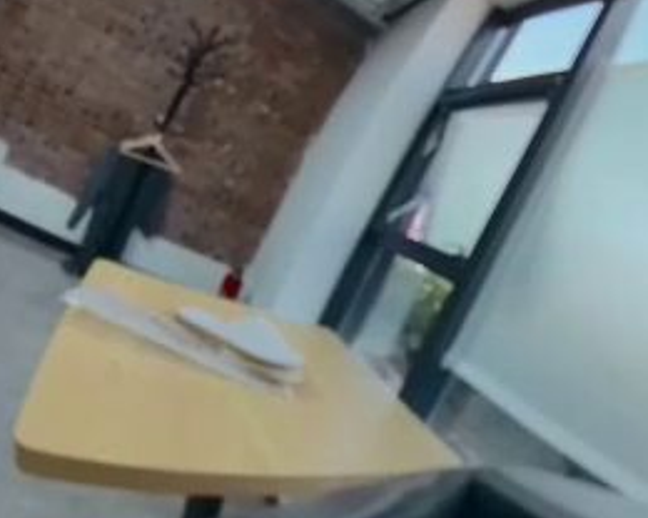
**Question:** Does the camera see the spot at (574, 452) from a shorter distance than the spot at (599, 168)?
**Answer:** yes

**Question:** Does the camera see the spot at (402, 305) from a shorter distance than the spot at (275, 432)?
**Answer:** no

**Question:** Does the camera see the spot at (277, 115) from a shorter distance than the spot at (502, 265)?
**Answer:** no

**Question:** What depth does the camera see the spot at (125, 195) at? I need it in centimetres.
**Answer:** 245 cm

**Question:** In three-dimensional space, how far apart are the spot at (275, 432) and the spot at (125, 195)? I need it in centimetres.
**Answer:** 238 cm

